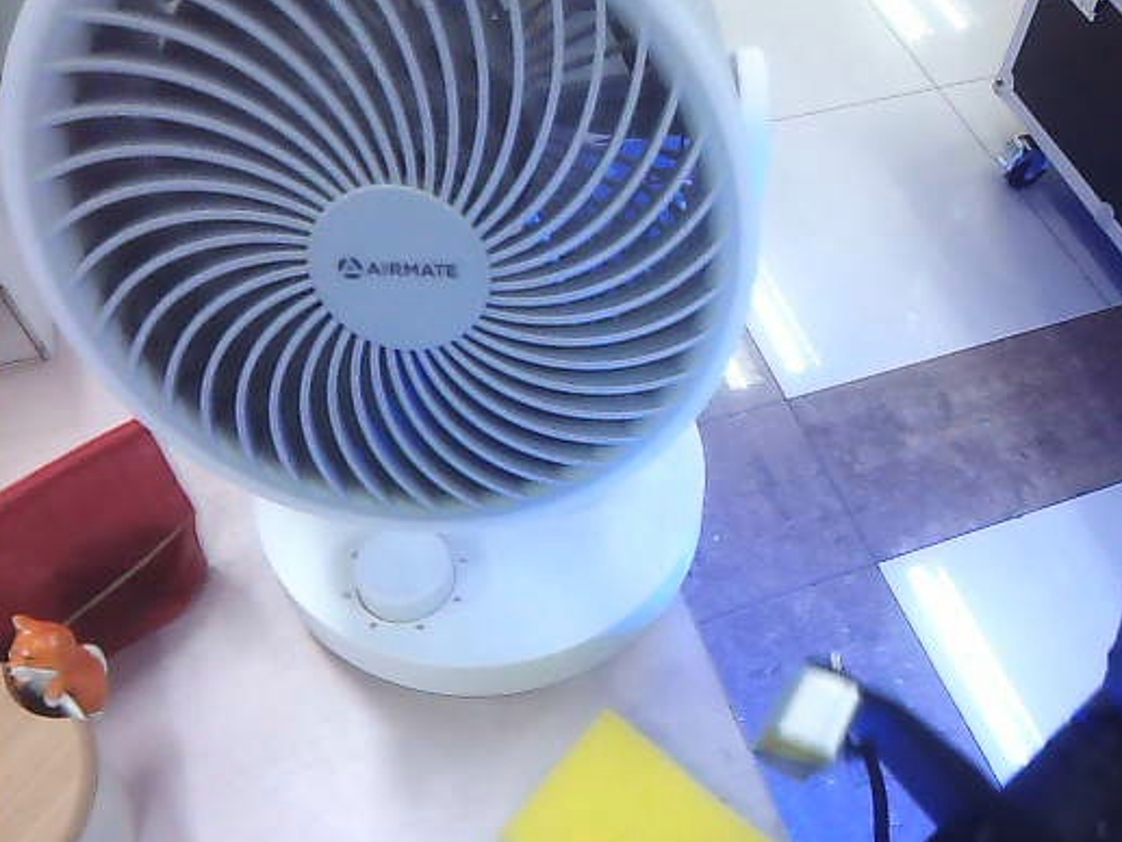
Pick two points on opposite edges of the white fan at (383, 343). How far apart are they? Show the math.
Real size ≈ 18.0 cm
Edges: (77, 343), (732, 343)
Apparent size = 732 - 77 = 655 px
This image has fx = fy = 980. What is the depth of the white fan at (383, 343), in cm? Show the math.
Distance = focal length * real size / apparent size = 980 * 18.0 / 655 = 26.9 cm
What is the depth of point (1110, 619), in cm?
136.0
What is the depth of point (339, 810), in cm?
41.9
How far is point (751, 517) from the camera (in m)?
1.40
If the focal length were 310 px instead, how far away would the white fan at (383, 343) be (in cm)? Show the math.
Distance = focal length * real size / apparent size = 310 * 18.0 / 655 = 8.5 cm
